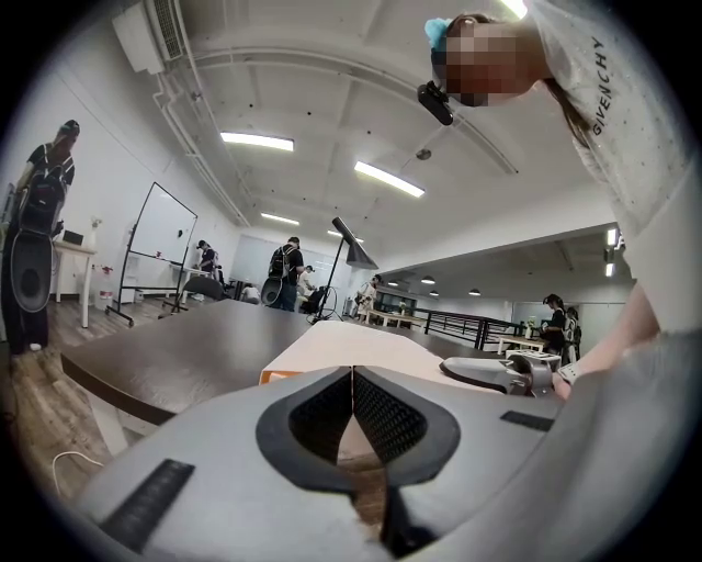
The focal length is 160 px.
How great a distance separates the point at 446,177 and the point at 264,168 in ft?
14.760

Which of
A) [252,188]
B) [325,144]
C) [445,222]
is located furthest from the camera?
[252,188]

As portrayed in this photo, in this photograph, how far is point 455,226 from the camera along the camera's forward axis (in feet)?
10.781

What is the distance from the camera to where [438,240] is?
3806 millimetres

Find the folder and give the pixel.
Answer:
[352, 340]

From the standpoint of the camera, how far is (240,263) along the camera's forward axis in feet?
17.634

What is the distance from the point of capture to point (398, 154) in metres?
2.704

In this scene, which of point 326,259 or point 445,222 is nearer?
point 445,222

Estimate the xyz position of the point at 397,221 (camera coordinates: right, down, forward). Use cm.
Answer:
(150.6, -200.7, 524.8)

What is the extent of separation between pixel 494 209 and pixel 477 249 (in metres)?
0.835

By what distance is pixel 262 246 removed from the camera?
221.87 inches

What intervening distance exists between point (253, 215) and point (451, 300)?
9.078 m

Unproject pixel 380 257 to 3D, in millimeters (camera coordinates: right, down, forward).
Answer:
(1145, -989, 6771)

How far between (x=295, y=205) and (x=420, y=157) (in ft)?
15.226

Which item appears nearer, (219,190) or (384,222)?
(219,190)

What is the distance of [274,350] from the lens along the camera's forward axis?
1.091 feet

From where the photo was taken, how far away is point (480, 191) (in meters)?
2.625

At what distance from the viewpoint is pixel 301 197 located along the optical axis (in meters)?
4.927
